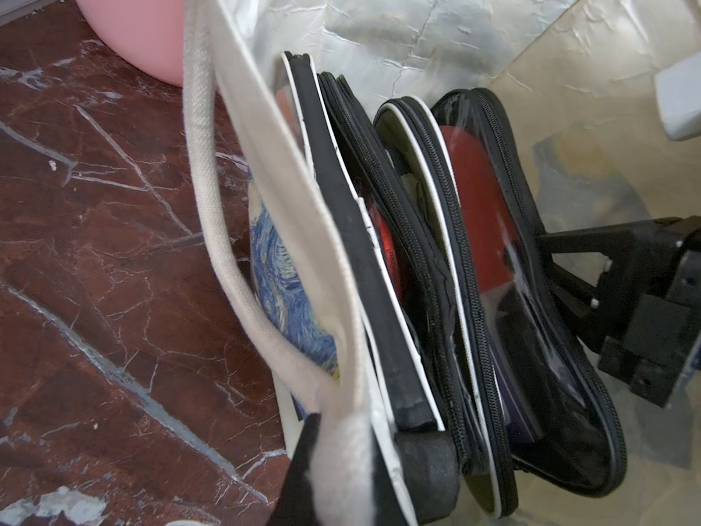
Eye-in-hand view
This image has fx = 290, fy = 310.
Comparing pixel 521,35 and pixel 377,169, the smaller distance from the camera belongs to pixel 377,169.
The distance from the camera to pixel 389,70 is 207mm.
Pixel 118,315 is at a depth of 195mm.
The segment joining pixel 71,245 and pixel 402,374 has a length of 238mm.
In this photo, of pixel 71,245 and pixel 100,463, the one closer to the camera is pixel 100,463.
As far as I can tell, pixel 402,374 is 108mm from the camera.
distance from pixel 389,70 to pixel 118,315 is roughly 248mm
